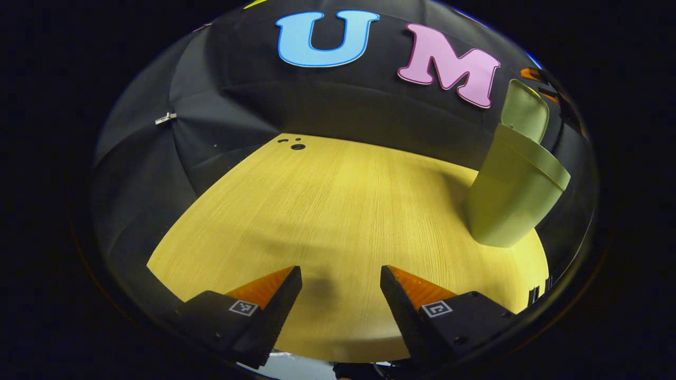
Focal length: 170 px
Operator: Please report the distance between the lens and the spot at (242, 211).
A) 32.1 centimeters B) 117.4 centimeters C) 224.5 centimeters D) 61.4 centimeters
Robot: A)
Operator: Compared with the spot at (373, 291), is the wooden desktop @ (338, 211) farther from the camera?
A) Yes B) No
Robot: A)
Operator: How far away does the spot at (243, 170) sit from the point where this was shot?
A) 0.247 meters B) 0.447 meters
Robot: B)
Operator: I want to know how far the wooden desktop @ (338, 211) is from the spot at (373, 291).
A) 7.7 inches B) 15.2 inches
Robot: A)
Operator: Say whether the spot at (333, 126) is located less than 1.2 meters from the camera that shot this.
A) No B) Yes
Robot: B)
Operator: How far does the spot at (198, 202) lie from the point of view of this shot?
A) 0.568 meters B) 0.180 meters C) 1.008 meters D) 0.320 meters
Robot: D)
